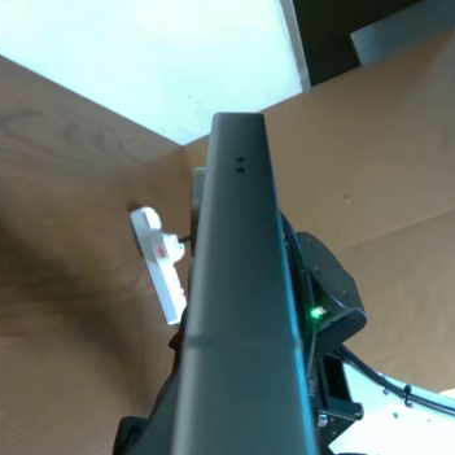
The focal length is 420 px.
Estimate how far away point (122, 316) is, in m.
0.598
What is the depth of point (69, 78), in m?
0.654
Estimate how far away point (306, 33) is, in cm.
79.6
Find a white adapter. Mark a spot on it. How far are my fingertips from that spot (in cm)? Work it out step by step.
Where the fingertips would meet: pixel (239, 383), depth ~ 9.5 cm
White adapter: pixel (163, 250), depth ~ 72.2 cm
Forward = object depth - fingertip depth = 72.2 - 9.5 = 62.7 cm
Right of the fingertips ~ -13.5 cm
Down from the fingertips ~ -0.5 cm
Straight-line distance = sqrt(forward**2 + right**2 + down**2) = sqrt(62.7**2 + (-13.5)**2 + (-0.5)**2) = 64.1 cm
